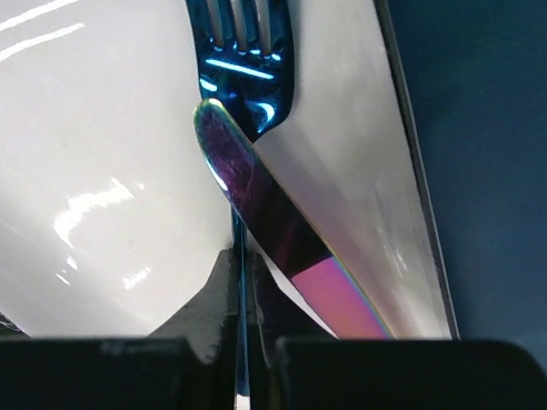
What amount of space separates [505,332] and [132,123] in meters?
0.162

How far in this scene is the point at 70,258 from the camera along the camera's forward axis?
0.478ft

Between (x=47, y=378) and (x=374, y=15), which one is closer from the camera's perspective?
(x=47, y=378)

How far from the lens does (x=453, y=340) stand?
0.035 meters

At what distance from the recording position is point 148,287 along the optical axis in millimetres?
157

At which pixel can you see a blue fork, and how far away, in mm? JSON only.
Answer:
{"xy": [249, 85], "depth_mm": 105}

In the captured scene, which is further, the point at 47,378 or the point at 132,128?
the point at 132,128

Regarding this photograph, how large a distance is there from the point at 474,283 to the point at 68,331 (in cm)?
15.6

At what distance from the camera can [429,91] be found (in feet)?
0.368

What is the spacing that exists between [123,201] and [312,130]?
0.203 ft

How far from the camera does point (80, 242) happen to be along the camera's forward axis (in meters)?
0.142

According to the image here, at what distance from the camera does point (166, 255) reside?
5.80 inches

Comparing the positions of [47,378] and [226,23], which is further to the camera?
[226,23]

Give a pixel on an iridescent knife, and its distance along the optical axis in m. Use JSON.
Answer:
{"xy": [277, 232], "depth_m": 0.120}

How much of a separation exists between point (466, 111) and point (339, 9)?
44 millimetres

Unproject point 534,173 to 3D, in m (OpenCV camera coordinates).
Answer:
(0.073, -0.009, 0.125)

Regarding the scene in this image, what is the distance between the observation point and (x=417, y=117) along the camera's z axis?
11.7 centimetres

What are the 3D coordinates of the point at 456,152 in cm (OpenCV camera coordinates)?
(5.1, -1.5, 12.3)

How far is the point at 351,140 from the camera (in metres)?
0.122
